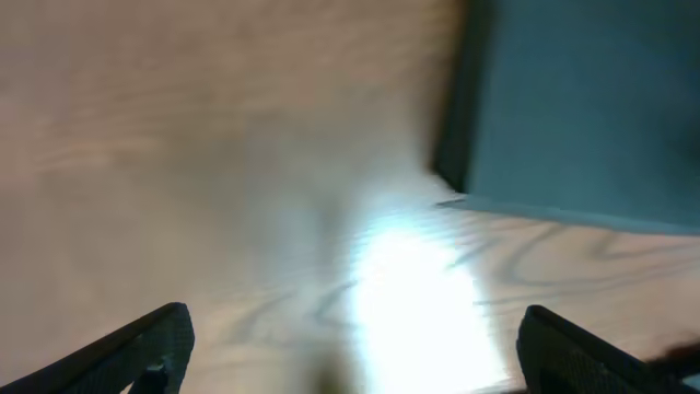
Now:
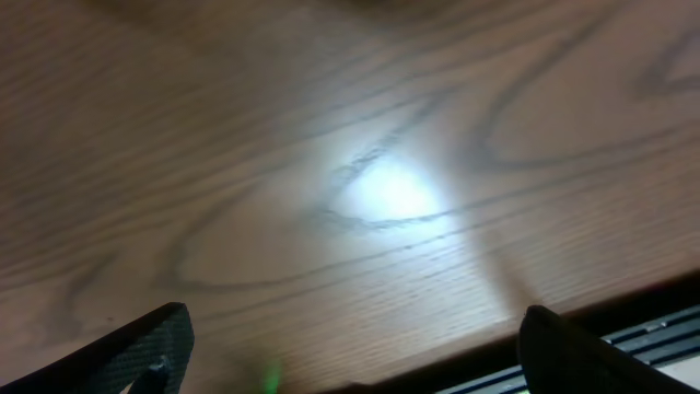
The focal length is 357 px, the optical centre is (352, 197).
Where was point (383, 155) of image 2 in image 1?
[459, 266]
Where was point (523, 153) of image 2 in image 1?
[530, 276]
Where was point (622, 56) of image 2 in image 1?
[581, 237]
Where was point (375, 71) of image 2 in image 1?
[464, 226]
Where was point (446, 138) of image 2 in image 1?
[492, 262]
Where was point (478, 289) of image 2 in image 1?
[496, 353]
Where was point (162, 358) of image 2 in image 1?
on the gripper
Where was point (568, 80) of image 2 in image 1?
[555, 244]
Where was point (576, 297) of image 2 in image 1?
hidden
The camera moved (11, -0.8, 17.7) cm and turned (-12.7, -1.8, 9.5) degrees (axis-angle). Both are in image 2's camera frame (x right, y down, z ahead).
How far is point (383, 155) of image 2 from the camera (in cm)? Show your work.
In image 1: (459, 266)
Lens distortion: small
Without the rotation = (459, 266) rotated by (12.7, 1.8, -9.5) degrees = (473, 167)
Disparity in x = 473 - 383 = 90 px
Pixels from centre = 473 - 352 = 121 px
Depth = (focal length · move right - pixels from centre · move ahead) / disparity = (357 · 11 - 121 · 17.7) / 90 = (3927 - 2141.7) / 90 = 1785.3 / 90 = 19.8 cm
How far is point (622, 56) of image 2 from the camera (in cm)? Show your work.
In image 1: (581, 237)
Lens distortion: small
Without the rotation = (581, 237) rotated by (12.7, 1.8, -9.5) degrees = (597, 117)
Disparity in y = 117 - 56 = 61 px
Pixels from centre = 117 - 197 = -80 px
Depth = (focal length · move down - pixels from centre · move ahead) / disparity = (357 · (-0.8) - (-80) · 17.7) / 61 = (-285.6 - (-1416)) / 61 = 1130.4 / 61 = 18.5 cm
